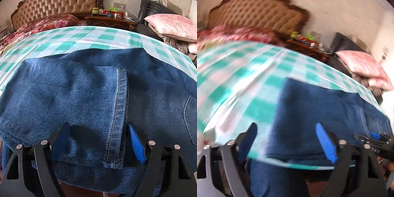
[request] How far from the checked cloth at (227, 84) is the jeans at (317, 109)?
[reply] About 9.9 inches
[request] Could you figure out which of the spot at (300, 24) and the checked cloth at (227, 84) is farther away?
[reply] The spot at (300, 24)
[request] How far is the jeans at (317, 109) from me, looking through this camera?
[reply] About 9.3 inches
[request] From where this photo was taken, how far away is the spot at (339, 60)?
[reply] About 40.4 inches
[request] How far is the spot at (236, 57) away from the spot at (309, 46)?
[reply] About 40.8 inches
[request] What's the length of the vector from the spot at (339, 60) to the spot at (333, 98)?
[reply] About 38.9 inches
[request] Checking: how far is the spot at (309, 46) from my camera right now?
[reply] About 43.4 inches
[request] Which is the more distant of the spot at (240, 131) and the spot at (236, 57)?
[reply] The spot at (236, 57)
